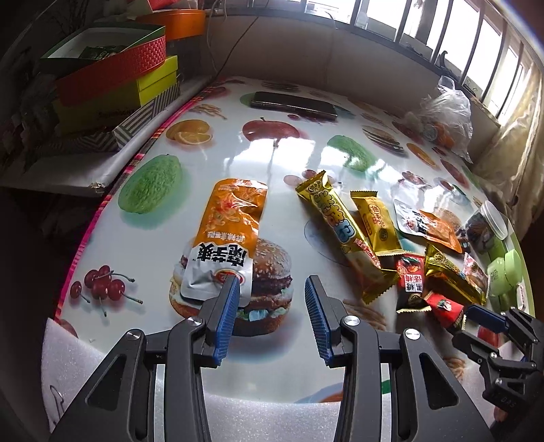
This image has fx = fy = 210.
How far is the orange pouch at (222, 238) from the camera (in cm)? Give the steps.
True size: about 5.0 cm
Edges: (196, 235), (255, 244)
Size in pixels = sqrt((255 - 196)^2 + (244 - 235)^2) = 60 px
Depth = focal length * true size / size in pixels = 210 * 5.0 / 60 = 17.5 cm
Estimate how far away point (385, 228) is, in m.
0.177
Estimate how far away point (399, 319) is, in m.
0.147
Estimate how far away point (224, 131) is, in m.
0.266
